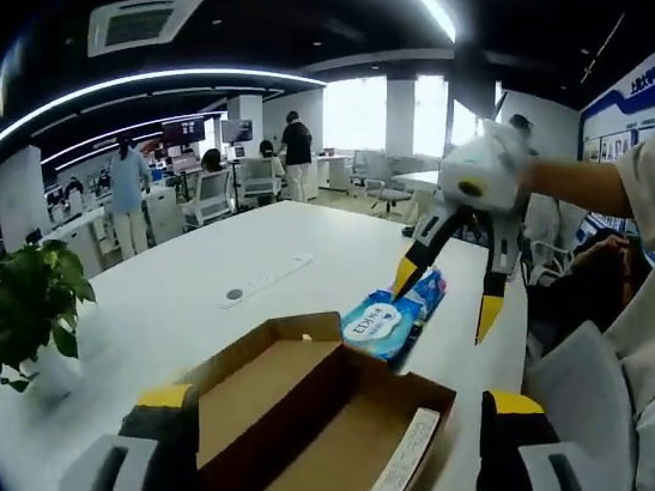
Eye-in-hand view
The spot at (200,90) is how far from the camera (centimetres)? That's 397.3 centimetres.
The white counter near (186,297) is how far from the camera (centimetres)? That's 53.6 centimetres.
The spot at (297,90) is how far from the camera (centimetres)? That's 521.0 centimetres.
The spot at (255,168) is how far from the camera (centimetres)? That's 314.7 centimetres.
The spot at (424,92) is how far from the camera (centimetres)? That's 368.3 centimetres.
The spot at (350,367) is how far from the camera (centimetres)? That's 29.7 centimetres.
